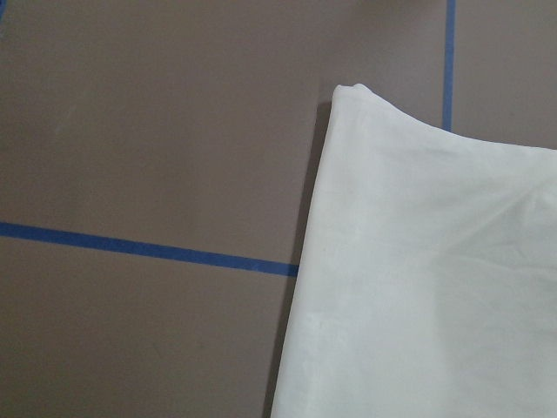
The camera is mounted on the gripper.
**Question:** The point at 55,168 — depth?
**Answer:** Approximately 30.5 cm.

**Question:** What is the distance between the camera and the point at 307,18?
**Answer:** Approximately 37.4 cm.

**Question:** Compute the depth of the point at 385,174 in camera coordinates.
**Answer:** Approximately 36.2 cm.

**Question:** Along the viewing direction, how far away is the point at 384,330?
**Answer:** Approximately 33.7 cm.

